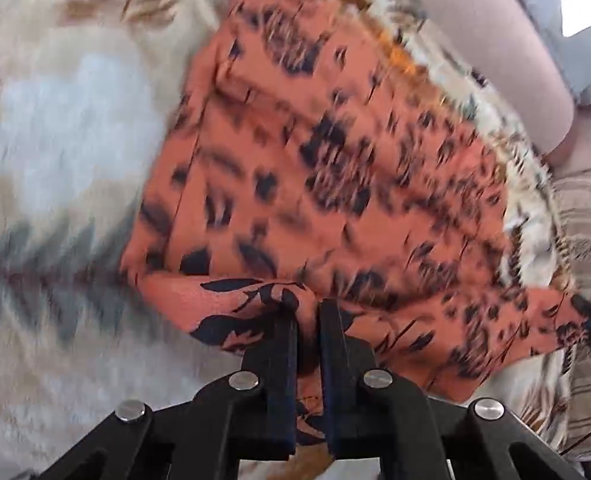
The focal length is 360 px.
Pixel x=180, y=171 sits 0.187 metres from the camera.
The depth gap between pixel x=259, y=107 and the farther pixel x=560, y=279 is 0.425 metres.
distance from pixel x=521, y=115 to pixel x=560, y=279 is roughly 0.393 metres
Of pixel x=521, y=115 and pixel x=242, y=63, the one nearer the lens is pixel x=242, y=63.
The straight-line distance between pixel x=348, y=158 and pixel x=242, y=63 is 0.105 metres.
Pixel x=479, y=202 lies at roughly 0.419 metres from the camera.
